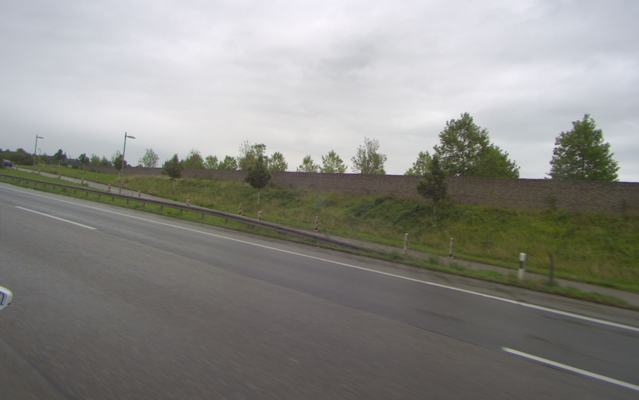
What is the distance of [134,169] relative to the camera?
7453 cm

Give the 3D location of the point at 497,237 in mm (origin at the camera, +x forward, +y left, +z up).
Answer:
(21919, -11778, -1821)

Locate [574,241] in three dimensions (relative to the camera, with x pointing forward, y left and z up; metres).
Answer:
(19.69, -15.23, -1.89)

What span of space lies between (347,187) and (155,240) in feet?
85.2

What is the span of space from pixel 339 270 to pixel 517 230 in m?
18.1

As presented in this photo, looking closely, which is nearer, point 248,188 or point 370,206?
point 370,206

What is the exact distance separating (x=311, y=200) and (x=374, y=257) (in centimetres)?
2254

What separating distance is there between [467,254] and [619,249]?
7704 mm

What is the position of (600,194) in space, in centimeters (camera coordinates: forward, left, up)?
(2109, -1794, 89)

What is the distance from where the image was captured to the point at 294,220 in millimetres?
31657

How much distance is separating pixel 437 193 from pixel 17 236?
75.3 feet

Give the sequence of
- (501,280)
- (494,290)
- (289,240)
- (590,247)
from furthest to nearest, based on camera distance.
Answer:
(590,247) → (289,240) → (501,280) → (494,290)

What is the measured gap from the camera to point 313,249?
14069 mm

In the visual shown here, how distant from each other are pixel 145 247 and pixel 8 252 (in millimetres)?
2491

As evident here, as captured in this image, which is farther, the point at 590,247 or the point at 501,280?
the point at 590,247

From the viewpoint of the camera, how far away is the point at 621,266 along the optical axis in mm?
17162

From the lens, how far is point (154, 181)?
2294 inches

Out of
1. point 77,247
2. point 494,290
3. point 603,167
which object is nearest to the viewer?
point 77,247

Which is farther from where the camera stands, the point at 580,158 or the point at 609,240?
the point at 580,158

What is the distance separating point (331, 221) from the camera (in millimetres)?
28333

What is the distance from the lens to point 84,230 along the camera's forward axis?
9.55m

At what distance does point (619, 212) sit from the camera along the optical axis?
20.3 meters

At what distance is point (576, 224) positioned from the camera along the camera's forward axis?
2082cm
